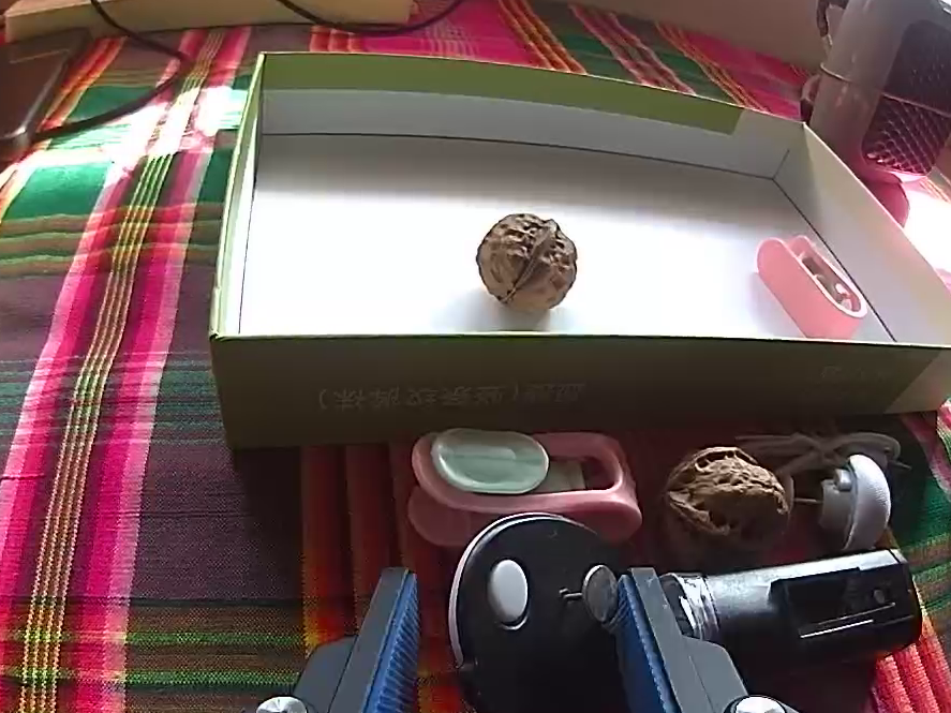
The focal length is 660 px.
Is a leftward sweep from the image centre the one that risks meeting the pink case at pixel (798, 273)?
Answer:
No.
A crop window starts centred on the image; to bring it closer to the pink case at pixel (798, 273), should it slide left or right?
Answer:
Right.
To remove the part of the green box at pixel (303, 337) from the shot by discarding one half, left or right, which half goes?
Answer:
Left.
